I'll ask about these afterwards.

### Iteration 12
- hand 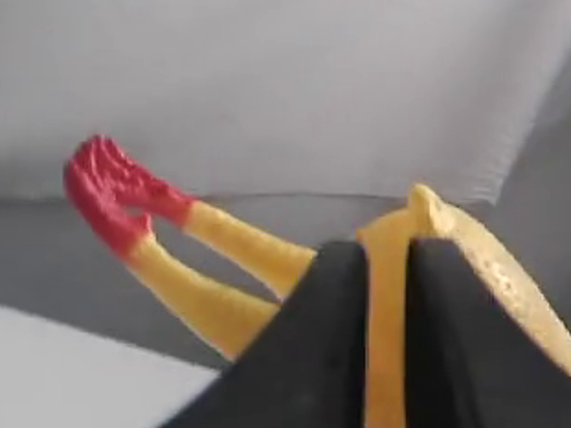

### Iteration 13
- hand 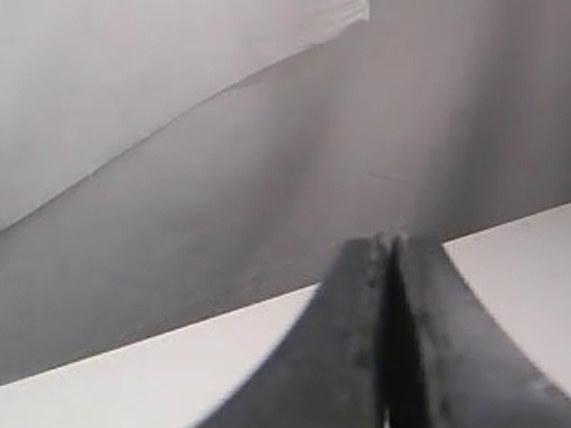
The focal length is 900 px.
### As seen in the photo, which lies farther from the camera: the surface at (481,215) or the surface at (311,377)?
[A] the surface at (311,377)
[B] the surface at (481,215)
[B] the surface at (481,215)

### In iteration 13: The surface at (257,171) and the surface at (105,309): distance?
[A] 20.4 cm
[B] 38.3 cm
[A] 20.4 cm

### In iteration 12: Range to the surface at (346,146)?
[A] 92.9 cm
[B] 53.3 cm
[A] 92.9 cm

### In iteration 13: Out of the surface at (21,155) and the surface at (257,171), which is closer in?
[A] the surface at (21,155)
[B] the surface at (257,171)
[A] the surface at (21,155)

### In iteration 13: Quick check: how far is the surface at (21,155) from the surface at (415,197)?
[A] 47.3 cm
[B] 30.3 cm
[A] 47.3 cm

